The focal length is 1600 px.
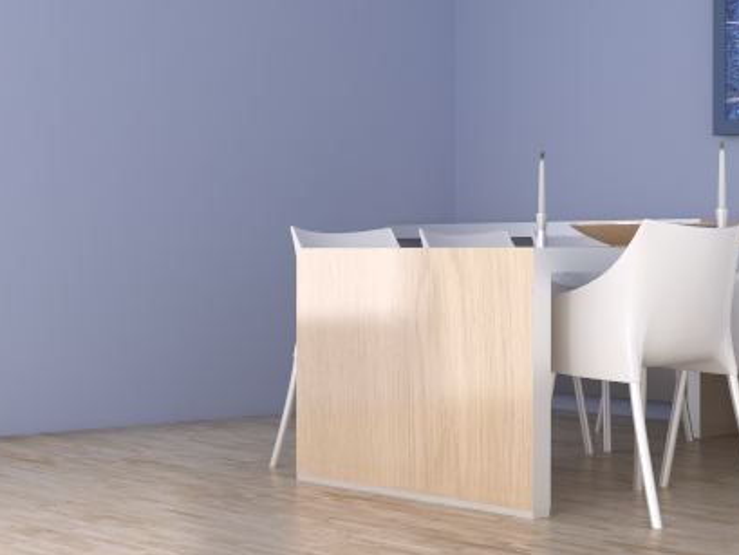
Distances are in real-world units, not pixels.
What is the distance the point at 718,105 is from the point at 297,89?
1863 mm

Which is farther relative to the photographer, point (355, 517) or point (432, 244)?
point (432, 244)

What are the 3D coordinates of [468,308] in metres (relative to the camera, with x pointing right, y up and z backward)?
(0.27, -0.08, -4.40)

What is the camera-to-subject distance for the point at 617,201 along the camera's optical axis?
7.02 metres

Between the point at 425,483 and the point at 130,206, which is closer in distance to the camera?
the point at 425,483

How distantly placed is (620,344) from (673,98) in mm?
2823

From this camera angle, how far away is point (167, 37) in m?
6.69

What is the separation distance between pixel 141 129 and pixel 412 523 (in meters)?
2.94

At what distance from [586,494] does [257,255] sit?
8.84 ft

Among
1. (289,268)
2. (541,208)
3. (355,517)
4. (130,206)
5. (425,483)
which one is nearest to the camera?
(355,517)

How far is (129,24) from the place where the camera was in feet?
21.5

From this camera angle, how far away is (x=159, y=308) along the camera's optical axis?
668cm

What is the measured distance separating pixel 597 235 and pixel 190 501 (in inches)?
63.3

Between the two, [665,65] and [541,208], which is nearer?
[541,208]

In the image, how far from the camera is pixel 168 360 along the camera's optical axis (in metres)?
6.71

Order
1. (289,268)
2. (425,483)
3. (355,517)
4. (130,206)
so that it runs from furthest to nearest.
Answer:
(289,268)
(130,206)
(425,483)
(355,517)

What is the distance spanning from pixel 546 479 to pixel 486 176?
3.52m

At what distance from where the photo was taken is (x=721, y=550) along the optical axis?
12.4 ft

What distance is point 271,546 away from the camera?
384 cm

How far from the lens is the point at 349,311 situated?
479 centimetres

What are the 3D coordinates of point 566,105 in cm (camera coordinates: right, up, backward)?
(89, 78, -724)

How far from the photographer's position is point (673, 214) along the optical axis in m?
6.79

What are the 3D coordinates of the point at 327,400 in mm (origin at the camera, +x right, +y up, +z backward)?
(-125, -372, -4867)
